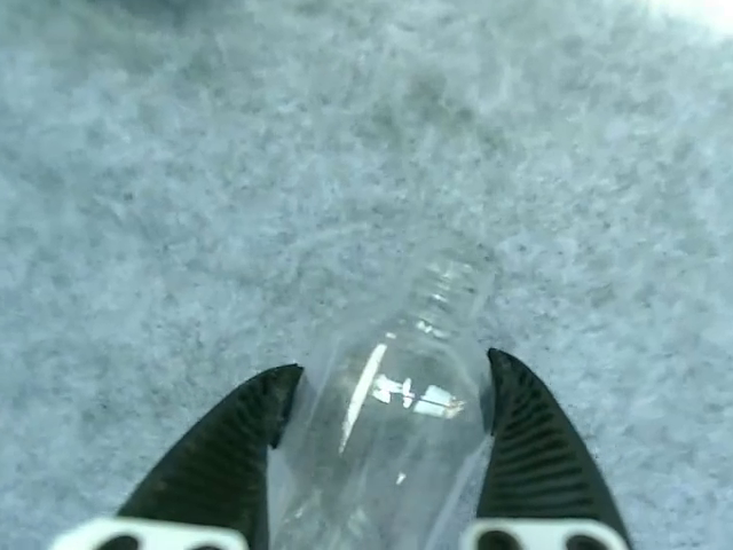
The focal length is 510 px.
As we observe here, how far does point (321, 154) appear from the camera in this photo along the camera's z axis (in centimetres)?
10.9

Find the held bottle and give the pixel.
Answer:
(384,460)

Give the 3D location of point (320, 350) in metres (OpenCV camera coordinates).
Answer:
(-0.014, 0.018, 0.125)

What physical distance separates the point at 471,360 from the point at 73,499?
4.86 inches

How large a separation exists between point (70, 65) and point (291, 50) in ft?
0.146

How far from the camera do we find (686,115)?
0.346ft

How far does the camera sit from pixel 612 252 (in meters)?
0.117

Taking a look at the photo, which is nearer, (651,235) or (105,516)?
(651,235)

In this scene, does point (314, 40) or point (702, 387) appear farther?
point (702, 387)

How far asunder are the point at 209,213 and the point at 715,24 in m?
0.109

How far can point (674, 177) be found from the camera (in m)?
0.110

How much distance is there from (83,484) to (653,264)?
16.3 cm

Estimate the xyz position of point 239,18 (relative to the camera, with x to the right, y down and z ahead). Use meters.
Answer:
(-0.027, -0.049, 0.100)

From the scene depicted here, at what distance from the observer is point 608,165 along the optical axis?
110 mm

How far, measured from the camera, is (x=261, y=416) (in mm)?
105

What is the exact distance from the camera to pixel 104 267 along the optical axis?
12.1 cm

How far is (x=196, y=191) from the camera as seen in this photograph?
11.3 cm

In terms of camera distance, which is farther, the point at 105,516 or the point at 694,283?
the point at 105,516
